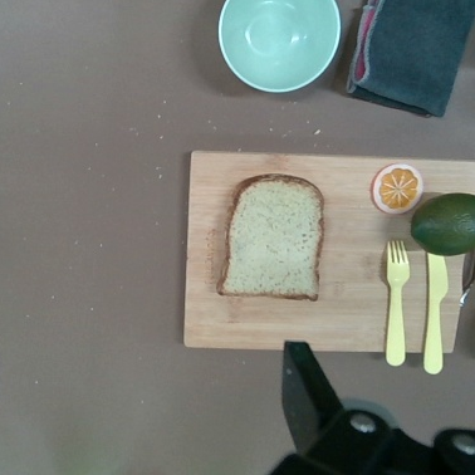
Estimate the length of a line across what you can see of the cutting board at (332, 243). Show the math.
Actual size ≈ 23.6 cm
Opposite edges: (330, 350), (335, 156)
Size in pixels = √((335 − 330)² + (350 − 156)²) = 194 px
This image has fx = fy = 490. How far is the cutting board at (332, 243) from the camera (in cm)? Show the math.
Distance = focal length × actual size / size in pixels = 490 × 23.6 / 194 = 59.6 cm
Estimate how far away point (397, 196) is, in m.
0.54
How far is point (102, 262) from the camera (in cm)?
57.7
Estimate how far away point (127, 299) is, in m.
0.59
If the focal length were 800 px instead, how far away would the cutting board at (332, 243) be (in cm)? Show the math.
Distance = focal length × actual size / size in pixels = 800 × 23.6 / 194 = 97.3 cm
